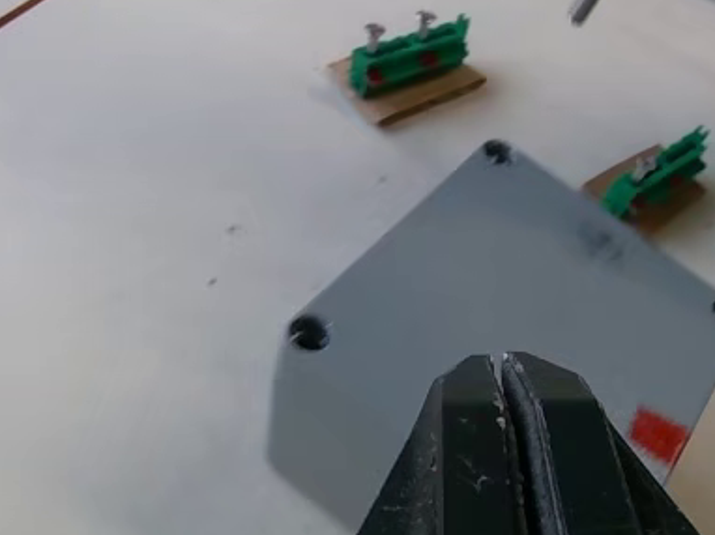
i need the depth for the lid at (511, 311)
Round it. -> 6 inches
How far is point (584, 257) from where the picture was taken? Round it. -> 6 inches
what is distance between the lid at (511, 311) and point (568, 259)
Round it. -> 1 inch
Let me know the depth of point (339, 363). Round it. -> 5 inches
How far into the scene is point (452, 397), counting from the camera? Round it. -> 3 inches
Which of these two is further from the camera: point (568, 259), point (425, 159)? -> point (425, 159)
